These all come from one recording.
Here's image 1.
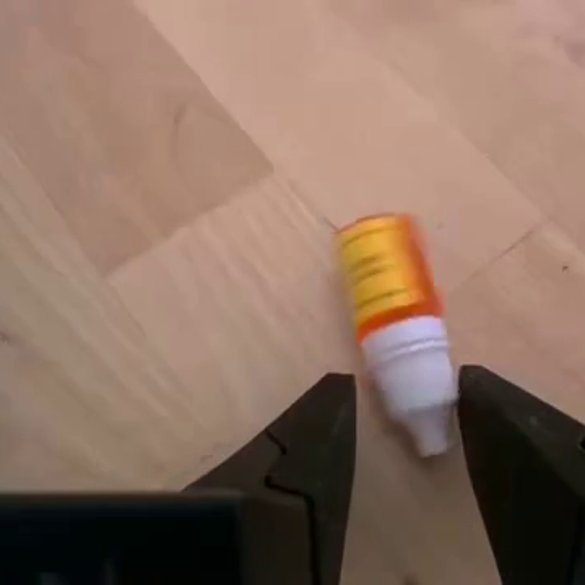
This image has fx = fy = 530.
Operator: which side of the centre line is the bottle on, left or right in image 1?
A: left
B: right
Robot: B
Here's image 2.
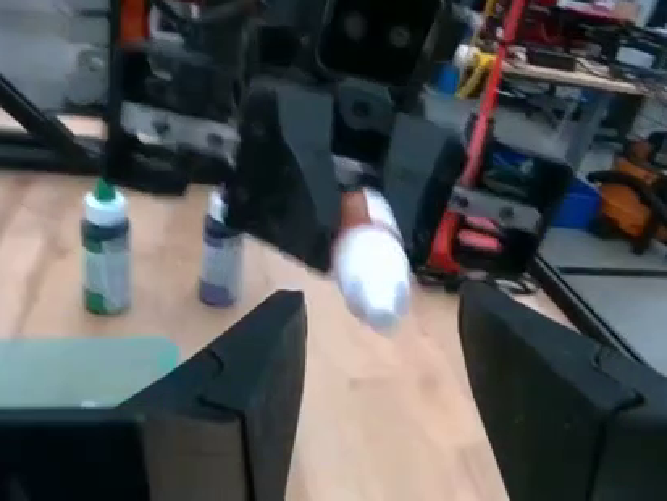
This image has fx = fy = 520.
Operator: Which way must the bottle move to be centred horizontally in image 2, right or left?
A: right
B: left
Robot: A
